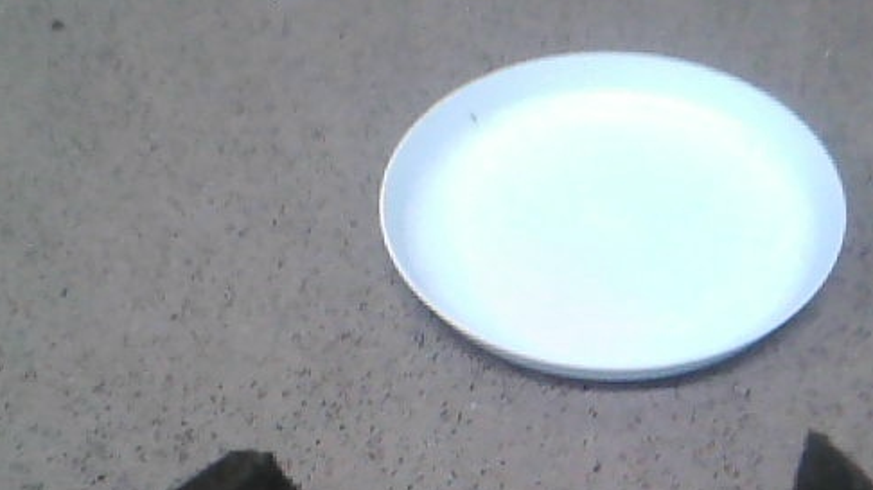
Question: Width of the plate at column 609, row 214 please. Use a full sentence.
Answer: The width across the plate at column 609, row 214 works out to 18.0 centimetres.

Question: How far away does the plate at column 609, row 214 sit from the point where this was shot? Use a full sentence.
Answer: The camera depth at the plate at column 609, row 214 is 37.3 centimetres.

